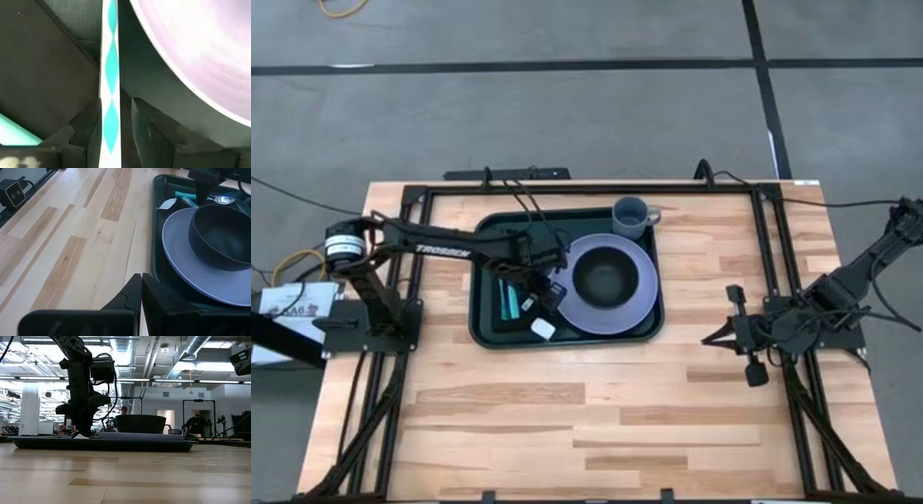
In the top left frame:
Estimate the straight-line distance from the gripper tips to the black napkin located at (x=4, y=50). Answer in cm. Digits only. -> 8.0
